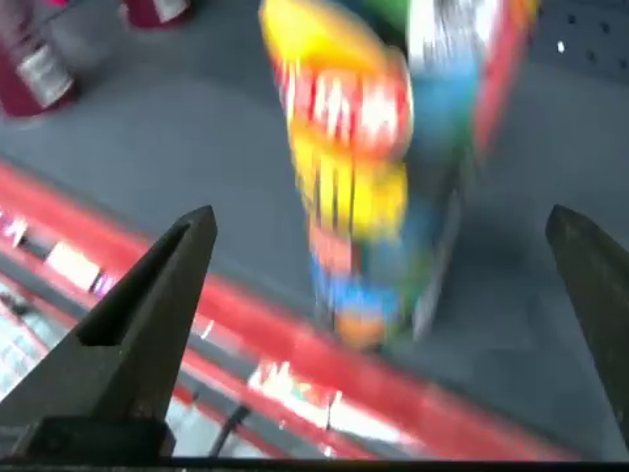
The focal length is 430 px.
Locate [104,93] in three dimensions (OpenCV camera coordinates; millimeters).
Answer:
(-169, -115, 365)

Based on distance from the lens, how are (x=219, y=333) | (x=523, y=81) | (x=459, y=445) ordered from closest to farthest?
(x=459, y=445) < (x=219, y=333) < (x=523, y=81)

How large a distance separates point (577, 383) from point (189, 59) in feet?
1.230

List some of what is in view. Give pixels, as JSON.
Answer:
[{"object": "can", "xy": [387, 171]}]

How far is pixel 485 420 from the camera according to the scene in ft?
0.652

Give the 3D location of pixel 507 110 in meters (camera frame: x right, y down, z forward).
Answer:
(0.150, -0.096, 0.322)

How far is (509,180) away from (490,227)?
4.4 cm

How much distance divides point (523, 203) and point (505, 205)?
12 mm

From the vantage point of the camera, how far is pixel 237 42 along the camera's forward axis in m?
0.396

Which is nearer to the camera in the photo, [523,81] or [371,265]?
[371,265]

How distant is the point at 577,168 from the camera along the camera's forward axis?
0.286 m

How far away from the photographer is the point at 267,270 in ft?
0.832

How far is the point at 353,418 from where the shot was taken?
0.217m

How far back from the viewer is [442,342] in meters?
0.219

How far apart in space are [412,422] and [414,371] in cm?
2.4

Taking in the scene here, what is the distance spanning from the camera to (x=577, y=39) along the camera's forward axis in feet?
1.085

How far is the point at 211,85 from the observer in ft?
1.189

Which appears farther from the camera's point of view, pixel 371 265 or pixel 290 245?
pixel 290 245
